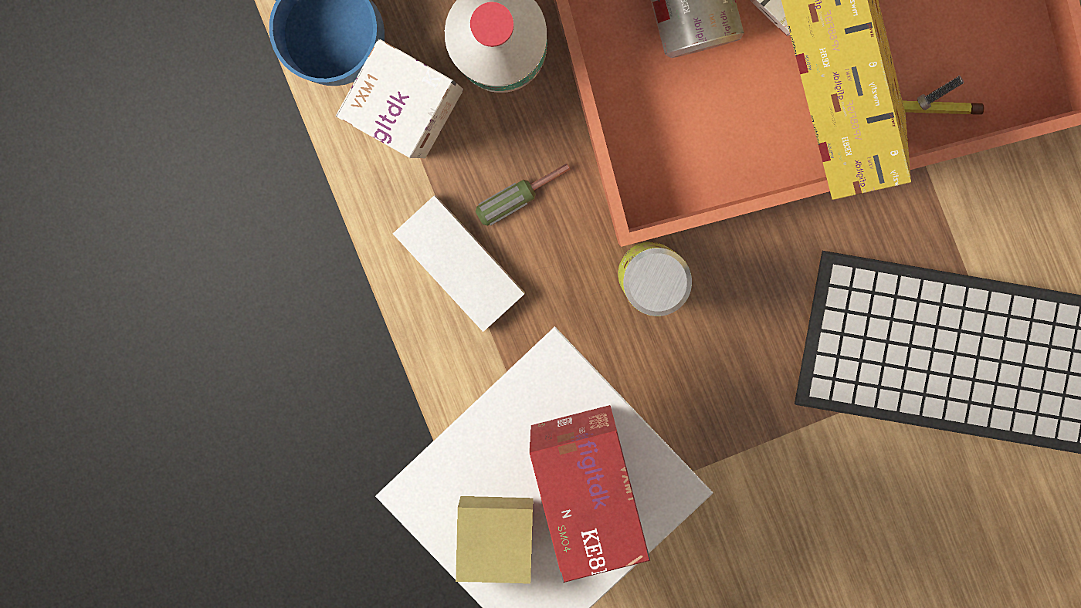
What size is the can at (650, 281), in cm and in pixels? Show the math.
Physical size: about 5.2 cm
Endpoints: (630, 302), (678, 254)
Apparent size = sqrt((678 - 630)^2 + (302 - 254)^2) = 68 px
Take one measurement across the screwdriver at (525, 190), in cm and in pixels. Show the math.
Physical size: about 8.5 cm
Endpoints: (478, 218), (568, 166)
Apparent size = sqrt((568 - 478)^2 + (218 - 166)^2) = 104 px
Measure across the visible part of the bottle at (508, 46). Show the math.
Physical size: about 7.3 cm
Endpoints: (446, 46), (546, 46)
Apparent size = 546 - 446 = 100 px
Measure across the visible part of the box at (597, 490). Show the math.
Physical size: about 6.1 cm
Endpoints: (543, 505), (629, 482)
Apparent size = sqrt((629 - 543)^2 + (505 - 482)^2) = 89 px
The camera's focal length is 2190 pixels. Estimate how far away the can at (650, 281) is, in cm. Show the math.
Depth = focal length * physical size / apparent size = 2190 * 5.2 / 68 = 167.5 cm
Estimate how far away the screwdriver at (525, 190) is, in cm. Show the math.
Depth = focal length * physical size / apparent size = 2190 * 8.5 / 104 = 179.0 cm
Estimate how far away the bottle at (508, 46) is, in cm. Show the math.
Depth = focal length * physical size / apparent size = 2190 * 7.3 / 100 = 159.9 cm
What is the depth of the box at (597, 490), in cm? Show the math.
Depth = focal length * physical size / apparent size = 2190 * 6.1 / 89 = 150.1 cm
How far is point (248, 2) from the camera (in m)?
2.747
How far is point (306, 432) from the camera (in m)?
2.782
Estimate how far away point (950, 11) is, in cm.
180.4
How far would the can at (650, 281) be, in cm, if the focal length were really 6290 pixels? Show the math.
Depth = focal length * physical size / apparent size = 6290 * 5.2 / 68 = 481.0 cm
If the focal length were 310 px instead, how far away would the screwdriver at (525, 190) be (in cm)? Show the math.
Depth = focal length * physical size / apparent size = 310 * 8.5 / 104 = 25.3 cm
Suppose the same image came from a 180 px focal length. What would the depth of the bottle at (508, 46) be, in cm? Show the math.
Depth = focal length * physical size / apparent size = 180 * 7.3 / 100 = 13.1 cm
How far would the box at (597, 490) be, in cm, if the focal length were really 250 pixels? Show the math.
Depth = focal length * physical size / apparent size = 250 * 6.1 / 89 = 17.1 cm
